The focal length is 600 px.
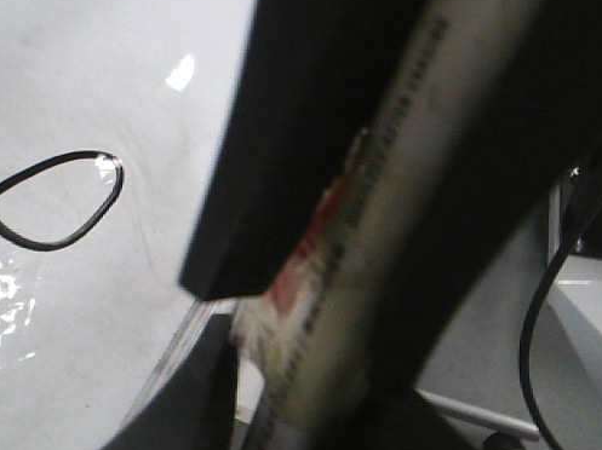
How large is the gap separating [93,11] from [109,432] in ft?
0.631

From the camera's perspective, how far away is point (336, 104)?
0.060 metres

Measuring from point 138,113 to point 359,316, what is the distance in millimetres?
244

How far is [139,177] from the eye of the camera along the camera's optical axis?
10.94 inches

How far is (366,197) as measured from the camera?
0.213 ft

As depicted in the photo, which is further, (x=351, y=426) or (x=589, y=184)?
(x=589, y=184)

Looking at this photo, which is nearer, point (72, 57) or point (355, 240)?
point (355, 240)

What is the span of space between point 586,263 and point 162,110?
285 mm

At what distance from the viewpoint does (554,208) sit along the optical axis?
41.5 cm

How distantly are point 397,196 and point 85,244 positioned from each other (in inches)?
8.47

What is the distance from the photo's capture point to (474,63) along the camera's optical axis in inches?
2.21

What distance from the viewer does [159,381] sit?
25.5 centimetres

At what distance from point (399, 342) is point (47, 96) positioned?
237 mm

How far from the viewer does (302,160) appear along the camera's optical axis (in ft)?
0.201

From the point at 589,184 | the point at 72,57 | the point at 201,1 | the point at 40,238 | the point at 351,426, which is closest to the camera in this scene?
the point at 351,426

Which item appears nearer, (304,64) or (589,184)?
(304,64)

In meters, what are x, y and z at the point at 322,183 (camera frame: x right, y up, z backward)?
(0.002, 0.005, -0.064)

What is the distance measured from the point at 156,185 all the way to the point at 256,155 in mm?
230

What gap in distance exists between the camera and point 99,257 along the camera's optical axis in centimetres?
25.5

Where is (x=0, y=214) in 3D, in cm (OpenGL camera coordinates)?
(-11.7, 0.4, -23.2)

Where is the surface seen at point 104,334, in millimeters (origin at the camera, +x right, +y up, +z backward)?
(-80, -45, -247)

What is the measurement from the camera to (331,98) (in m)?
0.059

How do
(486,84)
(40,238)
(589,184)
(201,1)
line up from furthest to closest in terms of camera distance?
(589,184), (201,1), (40,238), (486,84)
